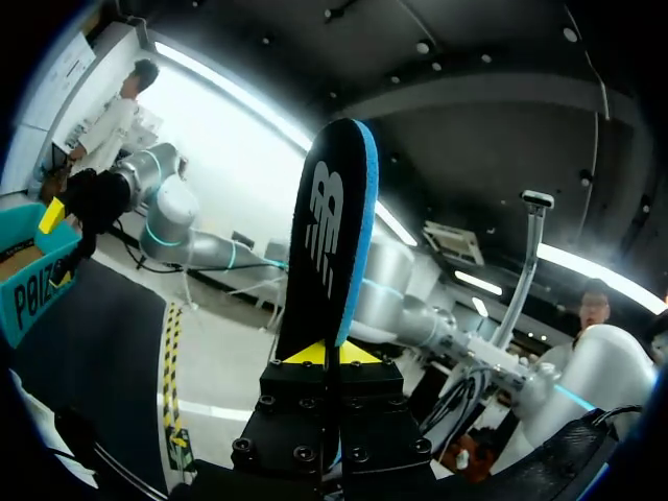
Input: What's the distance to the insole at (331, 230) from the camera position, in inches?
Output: 4.6 inches.
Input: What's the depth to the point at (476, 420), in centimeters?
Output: 60.5 centimeters.
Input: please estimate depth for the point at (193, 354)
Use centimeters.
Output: 143.6 centimeters.
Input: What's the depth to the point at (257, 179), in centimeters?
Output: 279.6 centimeters.
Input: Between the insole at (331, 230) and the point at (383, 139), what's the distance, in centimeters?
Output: 338.3 centimeters.
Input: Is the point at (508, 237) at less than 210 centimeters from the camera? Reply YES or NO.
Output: NO.
